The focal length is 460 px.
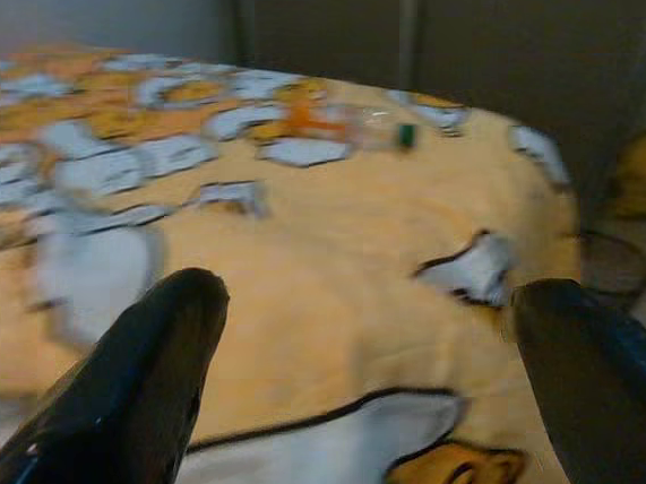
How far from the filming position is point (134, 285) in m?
0.306

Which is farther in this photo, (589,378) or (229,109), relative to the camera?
(229,109)

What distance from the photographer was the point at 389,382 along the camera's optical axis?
313 mm

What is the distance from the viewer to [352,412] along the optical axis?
0.297 m

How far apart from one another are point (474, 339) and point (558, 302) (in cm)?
28.4

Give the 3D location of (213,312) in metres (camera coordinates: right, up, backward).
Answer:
(-0.023, -0.015, -0.098)

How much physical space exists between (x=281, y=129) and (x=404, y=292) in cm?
36.3

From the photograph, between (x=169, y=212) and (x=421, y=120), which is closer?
(x=169, y=212)

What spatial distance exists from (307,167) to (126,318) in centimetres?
47.6

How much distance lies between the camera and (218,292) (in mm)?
103

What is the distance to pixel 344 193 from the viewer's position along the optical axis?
1.618 ft

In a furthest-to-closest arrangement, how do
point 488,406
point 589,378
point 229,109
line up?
1. point 229,109
2. point 488,406
3. point 589,378

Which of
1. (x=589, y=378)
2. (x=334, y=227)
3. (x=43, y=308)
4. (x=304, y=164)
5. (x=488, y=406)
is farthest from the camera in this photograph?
(x=304, y=164)

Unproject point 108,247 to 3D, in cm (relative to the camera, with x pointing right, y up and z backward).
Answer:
(-15.0, -0.4, -32.4)

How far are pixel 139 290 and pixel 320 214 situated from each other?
20.3 centimetres

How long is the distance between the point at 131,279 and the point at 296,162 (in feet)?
0.949

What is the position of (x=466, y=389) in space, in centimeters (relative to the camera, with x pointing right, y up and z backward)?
(10.7, -11.1, -33.9)

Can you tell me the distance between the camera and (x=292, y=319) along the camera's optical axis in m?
0.309

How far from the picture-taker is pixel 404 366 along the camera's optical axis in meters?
0.319

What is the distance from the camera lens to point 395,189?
50.4 centimetres

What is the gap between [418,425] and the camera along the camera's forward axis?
0.325 m

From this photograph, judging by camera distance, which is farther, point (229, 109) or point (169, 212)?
point (229, 109)

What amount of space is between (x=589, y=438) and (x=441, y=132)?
0.605 meters
